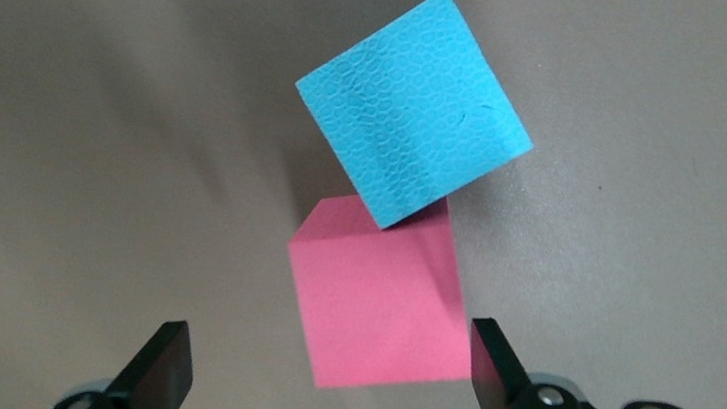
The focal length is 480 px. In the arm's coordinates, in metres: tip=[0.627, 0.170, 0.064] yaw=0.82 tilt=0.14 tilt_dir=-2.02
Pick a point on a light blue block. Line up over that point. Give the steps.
Light blue block: pixel (417, 118)
Where the gripper would land: (337, 312)
Gap right in the image ≈ 0.028 m
Gap up in the image ≈ 0.071 m
Image right, in the arm's axes = (cos(yaw), sin(yaw)) = (cos(0.82), sin(0.82)) = (0.682, 0.731)
Image up, in the arm's axes = (-sin(yaw), cos(yaw)) = (-0.731, 0.682)
Move = gap right × image right + gap up × image up = 0.028 × (0.682, 0.731) + 0.071 × (-0.731, 0.682) = (-0.033, 0.069) m
Target = tip + move = (0.627, 0.170) + (-0.033, 0.069) = (0.594, 0.239) m
Distance to move = √((-0.033)² + 0.069²) = 0.076 m
Lined up already (within 0.02 m)? 0.076 ≥ 0.02, so no
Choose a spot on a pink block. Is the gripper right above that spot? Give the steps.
Pink block: pixel (378, 291)
Where the gripper would land: (337, 312)
Gap right in the image ≈ 0.016 m
Gap up in the image ≈ 0.009 m
Image right, in the arm's axes = (cos(yaw), sin(yaw)) = (cos(0.82), sin(0.82)) = (0.682, 0.731)
Image up, in the arm's axes = (-sin(yaw), cos(yaw)) = (-0.731, 0.682)
Move = gap right × image right + gap up × image up = 0.016 × (0.682, 0.731) + 0.009 × (-0.731, 0.682) = (0.004, 0.018) m
Target = tip + move = (0.627, 0.170) + (0.004, 0.018) = (0.631, 0.188) m
Distance to move = √(0.004² + 0.018²) = 0.018 m
Lined up (within 0.02 m)? 0.018 < 0.02, so yes
